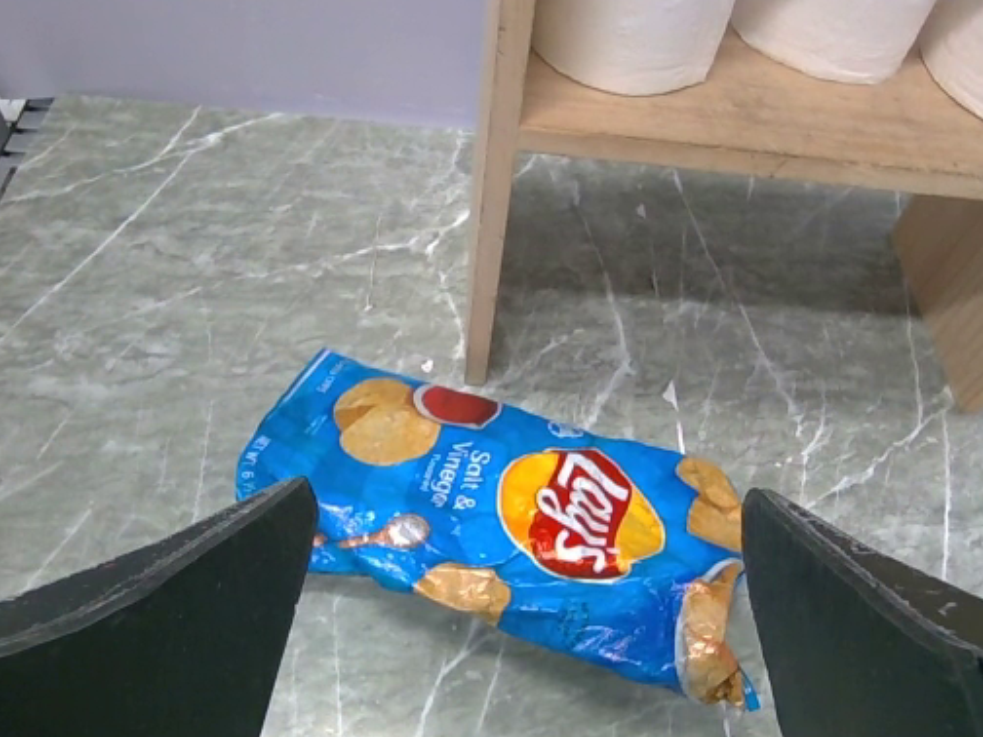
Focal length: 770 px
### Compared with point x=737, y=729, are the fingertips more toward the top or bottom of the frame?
Top.

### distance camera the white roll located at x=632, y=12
36 cm.

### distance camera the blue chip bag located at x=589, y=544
40 cm.

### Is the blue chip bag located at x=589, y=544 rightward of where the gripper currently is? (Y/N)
Y.

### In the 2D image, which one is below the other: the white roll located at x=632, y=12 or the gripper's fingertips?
The gripper's fingertips.

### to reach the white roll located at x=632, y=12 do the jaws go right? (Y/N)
Y.

